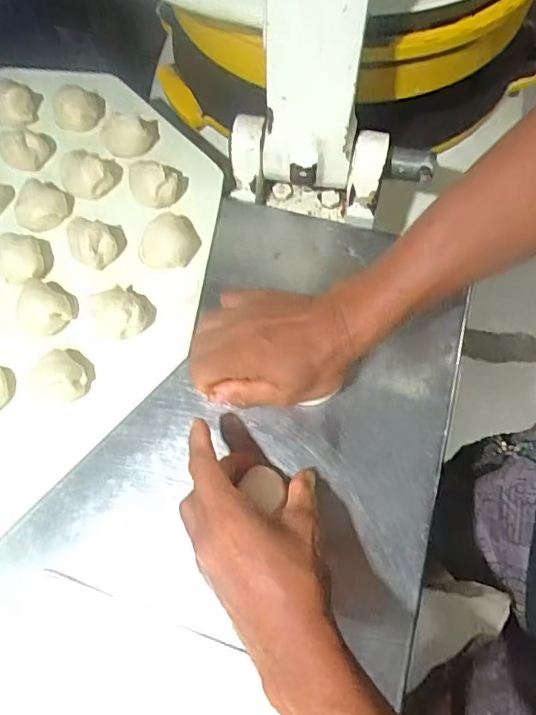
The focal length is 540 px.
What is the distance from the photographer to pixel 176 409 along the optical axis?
1.453 ft

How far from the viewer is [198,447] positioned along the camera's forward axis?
0.371m

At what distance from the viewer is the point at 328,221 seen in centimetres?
51.6

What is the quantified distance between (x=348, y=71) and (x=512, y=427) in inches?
41.21

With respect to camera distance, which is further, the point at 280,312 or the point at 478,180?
the point at 280,312

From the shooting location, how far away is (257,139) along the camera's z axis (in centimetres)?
49.2

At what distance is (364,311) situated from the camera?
392 mm

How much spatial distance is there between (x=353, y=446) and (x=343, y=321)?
0.333 feet

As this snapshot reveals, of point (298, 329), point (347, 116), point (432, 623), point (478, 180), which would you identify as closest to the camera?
point (478, 180)

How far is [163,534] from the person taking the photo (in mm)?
457

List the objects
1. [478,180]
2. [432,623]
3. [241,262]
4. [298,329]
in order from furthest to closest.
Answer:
[432,623]
[241,262]
[298,329]
[478,180]

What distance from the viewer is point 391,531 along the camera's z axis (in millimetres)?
406

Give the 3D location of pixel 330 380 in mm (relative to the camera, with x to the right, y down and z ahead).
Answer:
(48, 18, 410)

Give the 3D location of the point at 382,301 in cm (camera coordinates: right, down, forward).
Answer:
(8.2, -4.0, 38.6)

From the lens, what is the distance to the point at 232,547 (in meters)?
0.328

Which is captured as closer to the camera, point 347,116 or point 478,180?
point 478,180

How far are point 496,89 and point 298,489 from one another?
52.0cm

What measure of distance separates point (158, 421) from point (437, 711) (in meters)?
0.943

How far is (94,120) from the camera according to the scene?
0.540 meters

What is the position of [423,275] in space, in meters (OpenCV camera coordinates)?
(0.106, -0.056, 0.368)

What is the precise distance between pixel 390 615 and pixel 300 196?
1.283 ft

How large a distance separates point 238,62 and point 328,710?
0.529 metres

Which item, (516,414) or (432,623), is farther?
(516,414)
